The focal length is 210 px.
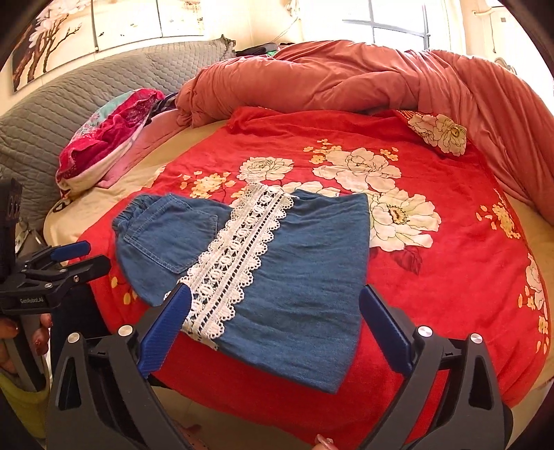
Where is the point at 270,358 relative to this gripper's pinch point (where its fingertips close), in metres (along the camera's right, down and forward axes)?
(-0.004, 0.062, 0.011)

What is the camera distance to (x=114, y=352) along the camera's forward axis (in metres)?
0.051

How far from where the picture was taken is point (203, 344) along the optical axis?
173 millimetres

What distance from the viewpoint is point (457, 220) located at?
237 millimetres

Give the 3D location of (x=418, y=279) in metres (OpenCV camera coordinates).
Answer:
(0.153, 0.054, 0.185)

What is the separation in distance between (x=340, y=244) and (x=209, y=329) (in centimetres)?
15.1

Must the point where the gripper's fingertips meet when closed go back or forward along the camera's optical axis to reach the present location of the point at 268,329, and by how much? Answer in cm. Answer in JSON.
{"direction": "forward", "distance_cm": 3.5}

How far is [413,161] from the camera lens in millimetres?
371

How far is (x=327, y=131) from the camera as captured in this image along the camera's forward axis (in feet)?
1.645

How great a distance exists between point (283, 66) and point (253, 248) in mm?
613

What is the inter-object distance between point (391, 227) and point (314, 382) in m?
0.210

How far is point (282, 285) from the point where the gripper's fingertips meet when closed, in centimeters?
6.6

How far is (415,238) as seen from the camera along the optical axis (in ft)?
0.752

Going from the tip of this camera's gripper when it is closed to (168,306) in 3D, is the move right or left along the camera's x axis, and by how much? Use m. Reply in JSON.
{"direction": "left", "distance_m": 0.051}

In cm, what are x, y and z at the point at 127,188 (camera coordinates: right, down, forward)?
(-41.0, -11.1, 48.2)

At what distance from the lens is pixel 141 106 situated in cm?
67.5

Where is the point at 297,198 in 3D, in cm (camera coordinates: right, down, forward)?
(3.0, -3.9, 27.6)

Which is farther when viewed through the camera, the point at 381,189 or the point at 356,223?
the point at 381,189

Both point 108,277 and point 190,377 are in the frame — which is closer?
point 190,377

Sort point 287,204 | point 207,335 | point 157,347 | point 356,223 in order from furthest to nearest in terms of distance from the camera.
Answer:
point 287,204 → point 356,223 → point 207,335 → point 157,347

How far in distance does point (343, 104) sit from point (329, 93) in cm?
5.3

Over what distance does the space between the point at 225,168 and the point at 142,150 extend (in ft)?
1.708

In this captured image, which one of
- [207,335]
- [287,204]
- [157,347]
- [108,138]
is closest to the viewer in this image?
[157,347]

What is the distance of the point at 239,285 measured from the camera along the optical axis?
0.193m

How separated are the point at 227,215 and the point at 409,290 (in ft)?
0.768

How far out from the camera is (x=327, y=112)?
51.8 cm

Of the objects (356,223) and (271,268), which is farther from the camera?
(356,223)
